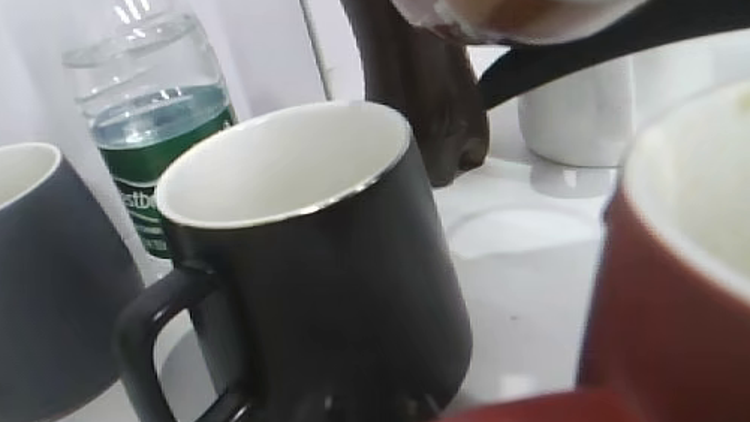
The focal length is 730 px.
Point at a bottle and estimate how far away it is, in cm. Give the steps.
Position in the image: (141, 65)
Endpoints: (75, 98), (208, 42)
Span in the image = √((208 − 75)² + (98 − 42)²) = 144 px
Actual span ≈ 5.7 cm
Distance from the camera = focal length × actual span / span in the image = 730 × 5.7 / 144 = 28.9 cm
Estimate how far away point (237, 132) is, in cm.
25.2
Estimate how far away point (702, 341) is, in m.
0.071
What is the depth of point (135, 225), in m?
0.311
